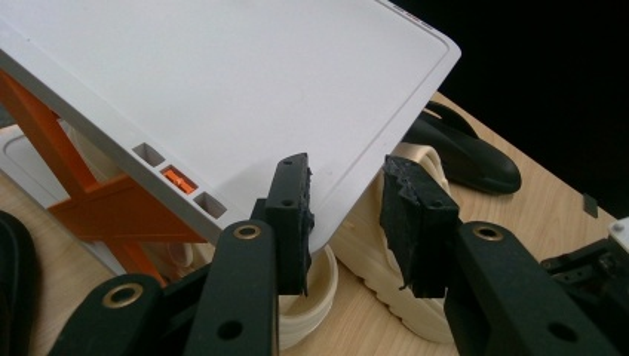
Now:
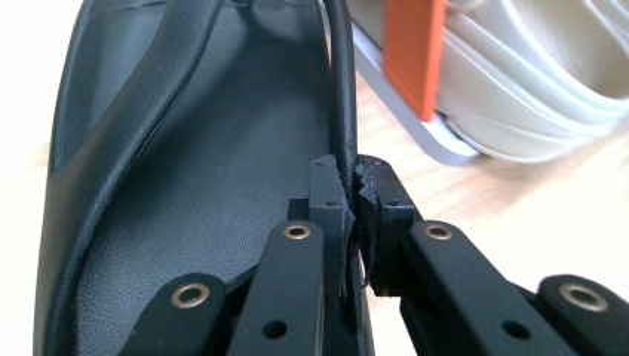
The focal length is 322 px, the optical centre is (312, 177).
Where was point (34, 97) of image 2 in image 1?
out of view
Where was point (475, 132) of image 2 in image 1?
hidden
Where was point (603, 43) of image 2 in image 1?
hidden
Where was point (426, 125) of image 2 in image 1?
hidden
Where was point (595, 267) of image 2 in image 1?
out of view
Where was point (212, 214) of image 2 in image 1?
out of view
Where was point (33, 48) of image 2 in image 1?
out of view
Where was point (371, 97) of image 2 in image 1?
hidden
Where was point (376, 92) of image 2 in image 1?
hidden
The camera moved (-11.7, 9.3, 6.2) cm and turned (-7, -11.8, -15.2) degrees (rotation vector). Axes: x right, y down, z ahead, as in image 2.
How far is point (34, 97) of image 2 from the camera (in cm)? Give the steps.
Match in image 1: out of view, so can't triangulate
Estimated depth ≈ 13.3 cm
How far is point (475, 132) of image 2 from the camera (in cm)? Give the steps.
Match in image 1: hidden, so can't triangulate
Estimated depth ≈ 16.9 cm
